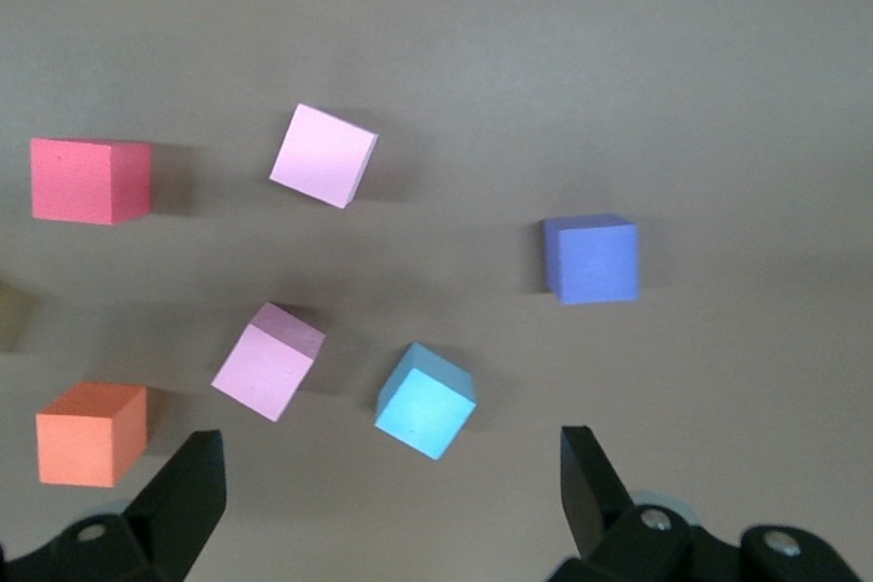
Q: Which vertical direction in the image is the orange cube at 93,430 from the red block at 93,182? Answer up or down.
A: Down
Q: Which horizontal direction in the frame should the gripper slide to get away from the red block at 93,182?
A: Right
Q: Which lateral direction decreases the gripper's distance from the orange cube at 93,430?
A: Left
